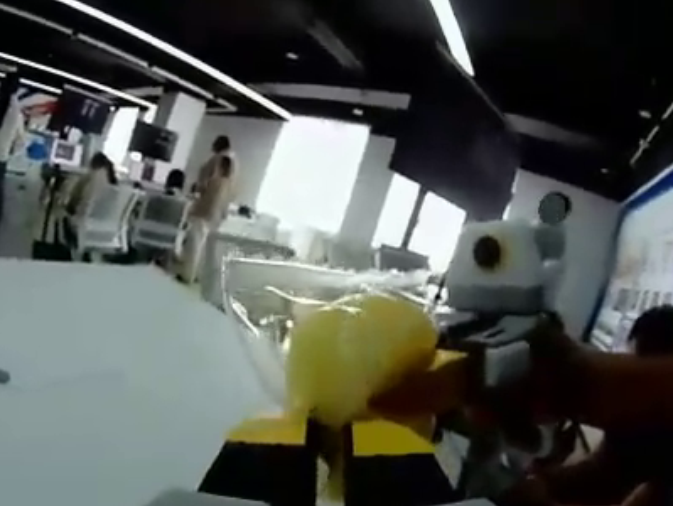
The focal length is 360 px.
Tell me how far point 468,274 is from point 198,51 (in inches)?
175.87

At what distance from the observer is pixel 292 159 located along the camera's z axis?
15.618 feet

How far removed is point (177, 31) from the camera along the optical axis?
3.087 m

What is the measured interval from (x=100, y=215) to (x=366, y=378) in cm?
250.2

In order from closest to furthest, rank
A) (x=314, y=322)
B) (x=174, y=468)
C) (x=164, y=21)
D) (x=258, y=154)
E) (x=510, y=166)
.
(x=314, y=322)
(x=174, y=468)
(x=510, y=166)
(x=164, y=21)
(x=258, y=154)

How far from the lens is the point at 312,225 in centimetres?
459.0

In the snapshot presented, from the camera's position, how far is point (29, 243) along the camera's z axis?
6.774 feet

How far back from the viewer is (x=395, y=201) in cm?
422.3

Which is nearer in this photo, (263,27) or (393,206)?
(263,27)

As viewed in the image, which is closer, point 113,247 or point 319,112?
point 113,247

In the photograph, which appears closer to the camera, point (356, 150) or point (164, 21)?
point (164, 21)

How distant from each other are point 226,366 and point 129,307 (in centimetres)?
29.4

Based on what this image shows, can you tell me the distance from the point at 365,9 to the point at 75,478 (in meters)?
3.056

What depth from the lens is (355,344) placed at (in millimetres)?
125

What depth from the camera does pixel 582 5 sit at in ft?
4.514

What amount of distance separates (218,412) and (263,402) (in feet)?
0.343

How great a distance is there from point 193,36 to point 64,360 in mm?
3918

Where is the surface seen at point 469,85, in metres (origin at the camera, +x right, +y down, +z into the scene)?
(0.344, -0.427, 0.799)

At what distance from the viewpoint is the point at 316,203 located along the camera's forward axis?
180.80 inches

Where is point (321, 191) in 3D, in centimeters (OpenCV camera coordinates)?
(-19.5, -79.2, 457.6)

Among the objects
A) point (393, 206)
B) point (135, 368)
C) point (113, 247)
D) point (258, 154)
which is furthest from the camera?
point (258, 154)

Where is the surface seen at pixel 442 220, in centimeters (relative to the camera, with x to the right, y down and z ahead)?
(116.3, -35.3, 378.6)

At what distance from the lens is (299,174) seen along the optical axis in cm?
470.3
